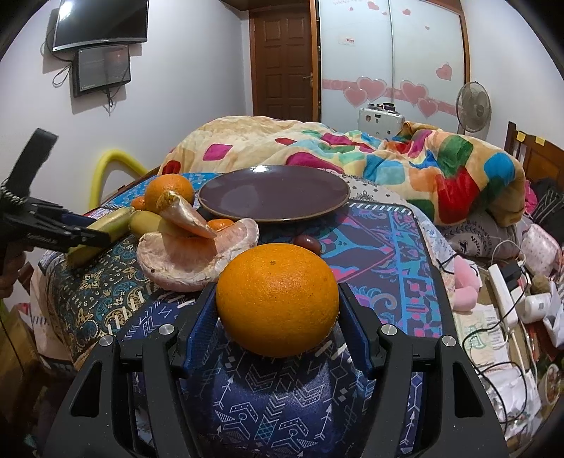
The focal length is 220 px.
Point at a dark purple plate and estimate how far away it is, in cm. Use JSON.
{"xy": [261, 193], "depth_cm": 29.8}
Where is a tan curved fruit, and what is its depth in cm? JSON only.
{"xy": [141, 221], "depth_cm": 20.0}
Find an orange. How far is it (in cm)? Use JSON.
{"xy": [277, 295], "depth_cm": 8.7}
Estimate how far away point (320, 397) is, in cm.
9.2
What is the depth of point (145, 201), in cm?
23.9
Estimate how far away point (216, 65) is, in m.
1.73
